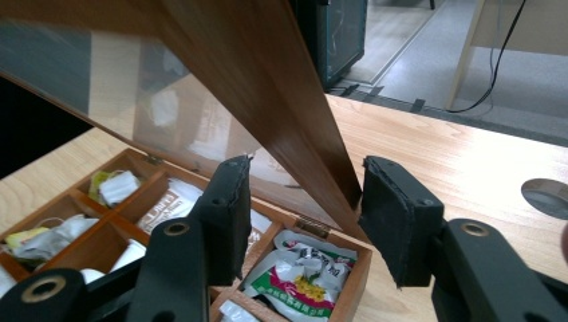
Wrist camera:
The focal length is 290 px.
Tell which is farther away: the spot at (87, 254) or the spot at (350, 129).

The spot at (350, 129)

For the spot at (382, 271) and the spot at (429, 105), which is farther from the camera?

The spot at (429, 105)

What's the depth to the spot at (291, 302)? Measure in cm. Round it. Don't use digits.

Eighteen centimetres

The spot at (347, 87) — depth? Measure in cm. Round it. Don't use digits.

One hundred seventy-eight centimetres

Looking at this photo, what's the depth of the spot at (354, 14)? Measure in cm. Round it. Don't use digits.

One hundred seventy centimetres

